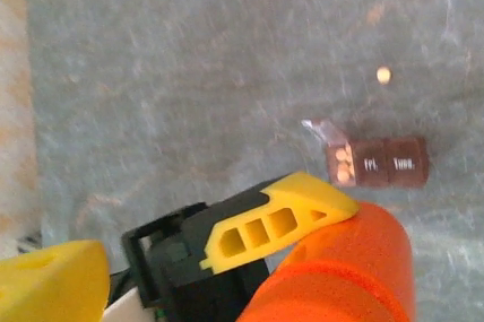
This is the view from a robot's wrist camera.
Operator: What left-right and up-down translation of the end effector aligns it with the bottle at (337, 305), leaving depth alone?
Robot: Right 1 cm; down 2 cm.
Operator: left or right of the gripper, the containers at (388, 162)?
Robot: Right.
Operator: Tool tip moves 10 cm along its heading. Still short of the containers at (388, 162) afterwards? Answer yes or no.
Robot: Yes.
Operator: Could you estimate how far the bottle at (337, 305) is from the camera?
Robot: About 11 cm.
